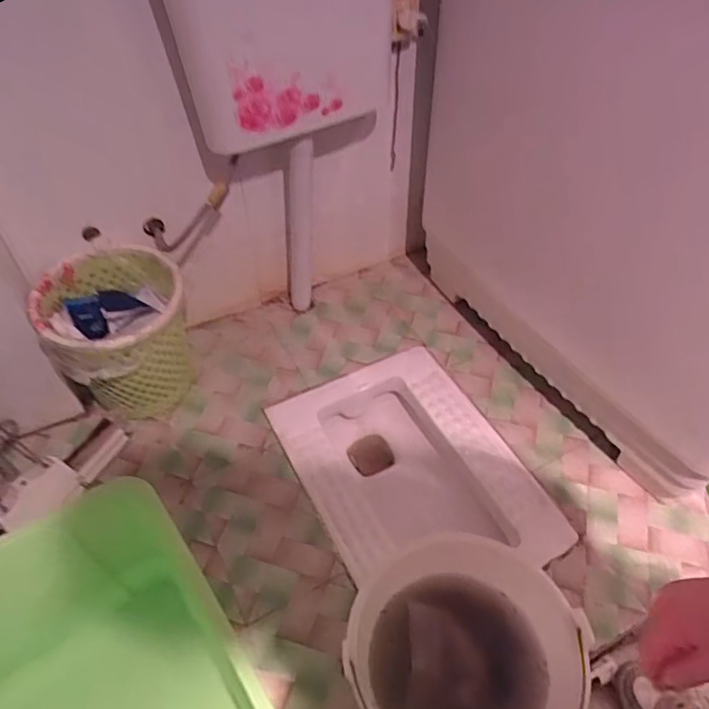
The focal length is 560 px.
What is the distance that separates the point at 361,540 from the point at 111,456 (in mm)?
513

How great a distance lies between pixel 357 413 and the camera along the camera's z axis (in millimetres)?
1284

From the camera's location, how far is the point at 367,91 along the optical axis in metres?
1.18

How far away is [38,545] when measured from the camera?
73.1 centimetres

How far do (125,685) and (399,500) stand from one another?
610 mm

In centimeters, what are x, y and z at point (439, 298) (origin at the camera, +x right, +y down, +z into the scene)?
(21.4, -14.2, 141.6)

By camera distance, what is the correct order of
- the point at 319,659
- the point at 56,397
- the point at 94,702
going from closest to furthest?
the point at 94,702
the point at 319,659
the point at 56,397

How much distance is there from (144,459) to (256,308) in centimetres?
47.3

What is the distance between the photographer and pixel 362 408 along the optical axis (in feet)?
4.20

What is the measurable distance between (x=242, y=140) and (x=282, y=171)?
0.15 metres

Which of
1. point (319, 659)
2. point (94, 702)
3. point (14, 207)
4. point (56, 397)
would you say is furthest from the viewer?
point (56, 397)

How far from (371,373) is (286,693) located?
620 millimetres

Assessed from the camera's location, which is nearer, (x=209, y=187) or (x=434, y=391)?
(x=209, y=187)

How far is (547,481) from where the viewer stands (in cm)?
108.2

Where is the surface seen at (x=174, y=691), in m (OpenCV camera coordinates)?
(-0.265, 0.495, 0.824)

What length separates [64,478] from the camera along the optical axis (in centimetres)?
102.0

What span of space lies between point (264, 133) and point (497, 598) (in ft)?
2.81

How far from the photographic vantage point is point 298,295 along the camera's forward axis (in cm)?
145.5

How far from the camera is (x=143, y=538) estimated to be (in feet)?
2.60

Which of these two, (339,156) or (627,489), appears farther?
(339,156)

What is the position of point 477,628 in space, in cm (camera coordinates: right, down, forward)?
(17.6, 39.4, 80.6)

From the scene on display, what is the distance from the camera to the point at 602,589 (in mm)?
943
